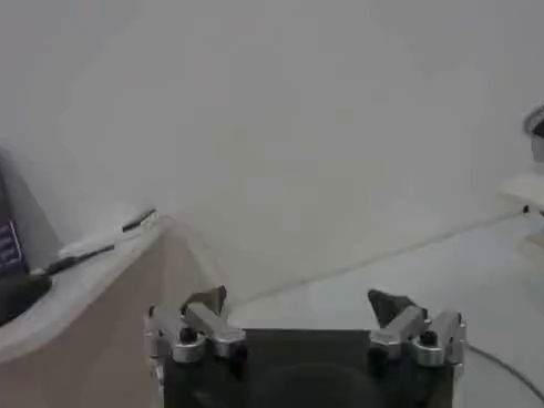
distance the point at (122, 383) and the point at (461, 73)
I need it in inches. Round it. Say it as you would aloud. -> thirty-five inches
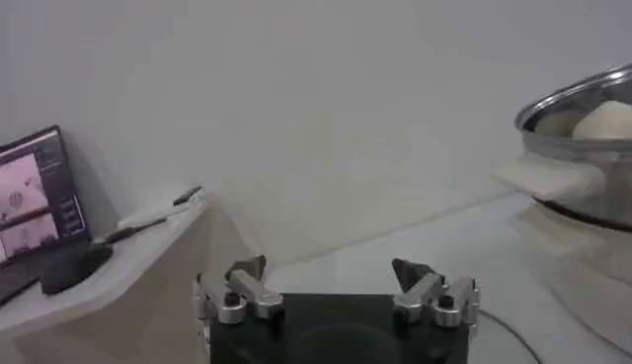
distance the point at (393, 194) and the point at (311, 125)
I need it in inches. Round it. Say it as you would aloud. -> nine inches
